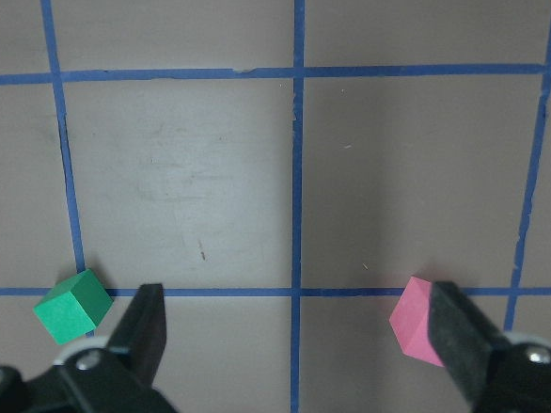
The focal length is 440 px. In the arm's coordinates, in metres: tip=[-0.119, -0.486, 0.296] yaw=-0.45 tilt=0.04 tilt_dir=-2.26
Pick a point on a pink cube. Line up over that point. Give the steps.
Pink cube: at (410, 314)
Where the gripper would land: (285, 152)
Gap right in the picture ≈ 0.126 m
Gap up in the picture ≈ -0.164 m
Picture right, in the arm's axes = (cos(yaw), sin(yaw)) = (cos(-0.45), sin(-0.45)) = (0.900, -0.435)
Picture up, in the arm's axes = (-sin(yaw), cos(yaw)) = (0.435, 0.900)
Move = gap right * picture right + gap up * picture up = 0.126 * (0.900, -0.435) + (-0.164) * (0.435, 0.900) = (0.042, -0.202) m
Goal = tip + move = (-0.119, -0.486) + (0.042, -0.202) = (-0.077, -0.688) m
Distance to move = sqrt(0.042^2 + (-0.202)^2) = 0.206 m
Already lined up (within 0.02 m)? 0.206 >= 0.02, so no
